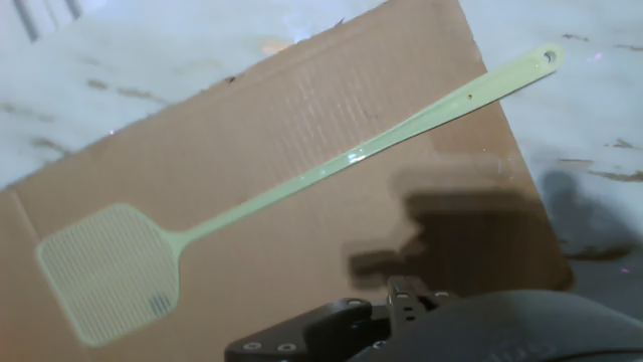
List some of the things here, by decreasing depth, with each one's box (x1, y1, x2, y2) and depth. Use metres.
1. green fly swatter: [37, 44, 564, 346]; 0.415 m
2. brown cardboard sheet: [0, 0, 571, 362]; 0.387 m

